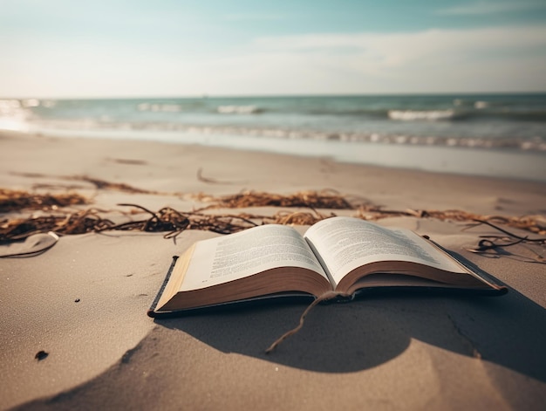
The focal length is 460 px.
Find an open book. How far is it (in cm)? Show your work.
Location: (310, 264)
Edges: (169, 272), (504, 288)
Apparent size = √((504 − 169)² + (288 − 272)²) = 335 px
Real size ≈ 28.0 cm
Distance from the camera = focal length × real size / apparent size = 460 × 28.0 / 335 = 38.4 cm
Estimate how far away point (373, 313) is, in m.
0.37
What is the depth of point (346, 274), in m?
0.37
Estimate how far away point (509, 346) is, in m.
0.34
